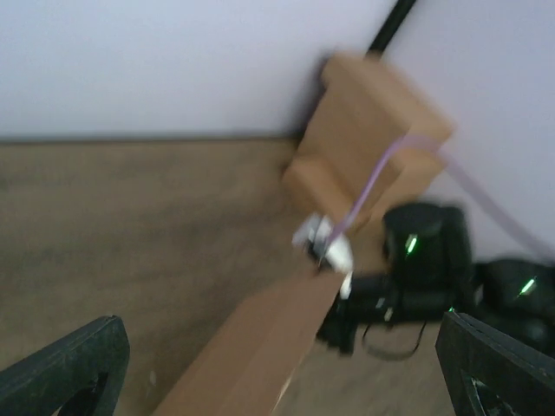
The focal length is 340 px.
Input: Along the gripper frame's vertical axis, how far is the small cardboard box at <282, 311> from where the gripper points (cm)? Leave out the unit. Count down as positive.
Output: 12.9
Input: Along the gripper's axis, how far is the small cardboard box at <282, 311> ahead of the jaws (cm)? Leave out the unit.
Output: 15.6
